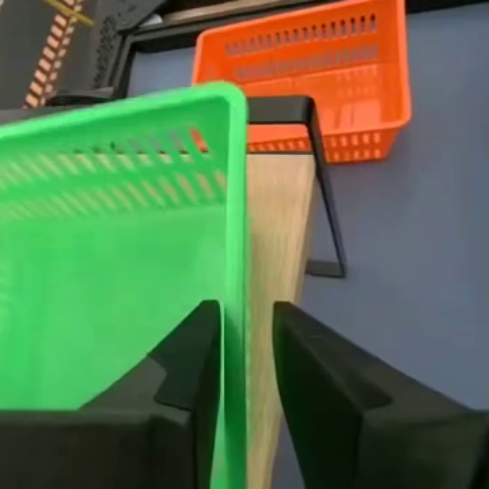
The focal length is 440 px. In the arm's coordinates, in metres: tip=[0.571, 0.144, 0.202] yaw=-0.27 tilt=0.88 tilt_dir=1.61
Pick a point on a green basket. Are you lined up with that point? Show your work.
Green basket: pixel (26, 272)
Where the gripper would land if it went straight down: (246, 325)
Gap right in the picture ≈ -0.118 m
Gap up in the picture ≈ 0.052 m
Picture right, in the arm's axes = (cos(yaw), sin(yaw)) = (cos(-0.27), sin(-0.27)) = (0.964, -0.267)
Picture up, in the arm's axes = (-sin(yaw), cos(yaw)) = (0.267, 0.964)
Move = gap right × picture right + gap up × picture up = -0.118 × (0.964, -0.267) + 0.052 × (0.267, 0.964) = (-0.100, 0.082) m
Target = tip + move = (0.571, 0.144) + (-0.100, 0.082) = (0.471, 0.226) m
Distance to move = √((-0.100)² + 0.082²) = 0.129 m
Lined up (within 0.02 m)? 0.129 ≥ 0.02, so no
